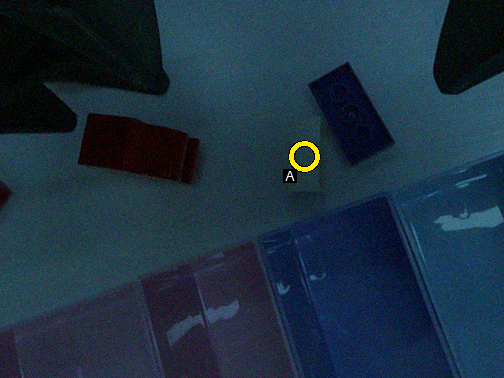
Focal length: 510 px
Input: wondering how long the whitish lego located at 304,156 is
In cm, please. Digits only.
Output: 4.4
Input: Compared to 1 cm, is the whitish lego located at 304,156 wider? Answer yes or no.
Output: yes
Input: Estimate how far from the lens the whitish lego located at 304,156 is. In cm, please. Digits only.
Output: 31.4
